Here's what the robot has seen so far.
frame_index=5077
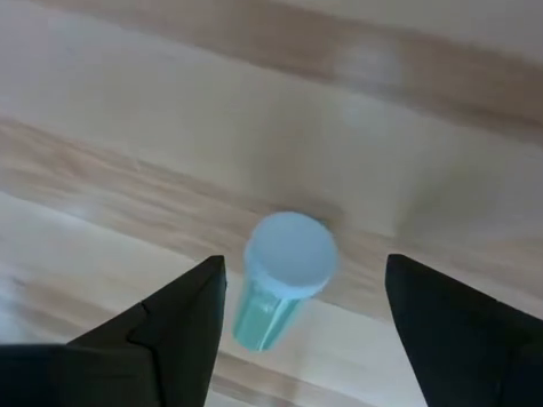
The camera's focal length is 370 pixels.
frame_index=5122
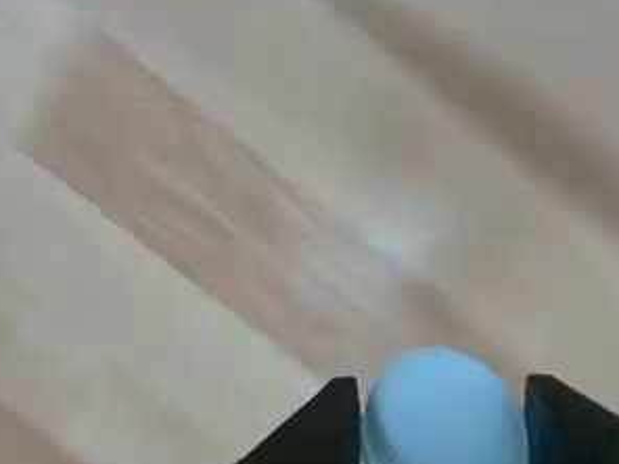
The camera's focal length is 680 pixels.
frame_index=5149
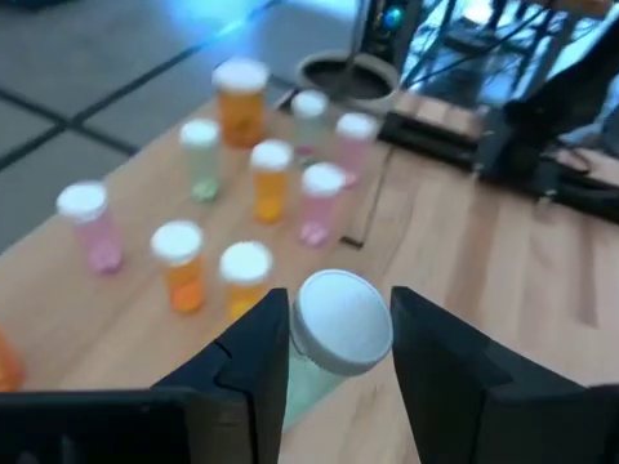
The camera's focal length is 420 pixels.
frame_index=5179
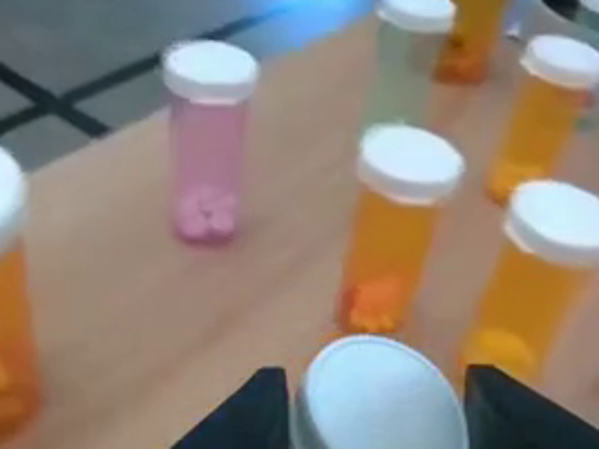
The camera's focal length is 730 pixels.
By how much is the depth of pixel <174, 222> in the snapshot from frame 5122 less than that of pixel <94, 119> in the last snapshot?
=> 195.9 cm
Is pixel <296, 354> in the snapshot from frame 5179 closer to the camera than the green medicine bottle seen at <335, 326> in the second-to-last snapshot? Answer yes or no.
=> No
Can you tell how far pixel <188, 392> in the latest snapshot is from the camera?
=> 19.6 cm
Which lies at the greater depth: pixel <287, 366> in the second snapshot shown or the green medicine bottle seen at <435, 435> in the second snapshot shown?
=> Pixel <287, 366> in the second snapshot shown
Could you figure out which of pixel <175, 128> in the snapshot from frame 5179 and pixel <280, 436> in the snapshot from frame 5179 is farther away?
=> Pixel <175, 128> in the snapshot from frame 5179
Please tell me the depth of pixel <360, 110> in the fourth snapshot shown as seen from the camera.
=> 33.5 cm
